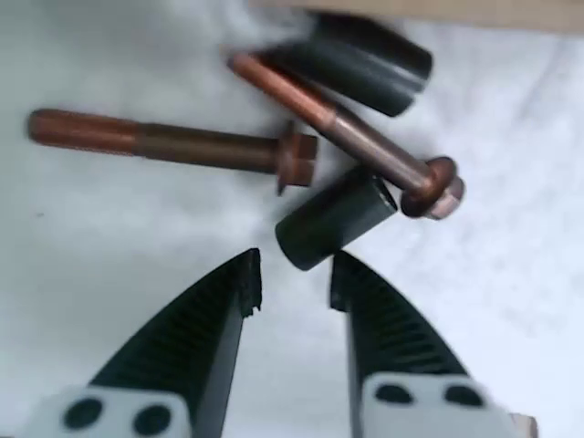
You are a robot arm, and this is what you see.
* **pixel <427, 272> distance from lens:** 15.0 cm.
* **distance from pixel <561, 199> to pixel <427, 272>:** 5.0 cm.
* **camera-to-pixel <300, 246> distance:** 12.2 cm.
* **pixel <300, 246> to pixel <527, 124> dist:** 7.5 cm.
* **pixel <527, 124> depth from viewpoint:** 12.0 cm.
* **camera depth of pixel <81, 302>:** 13.7 cm.
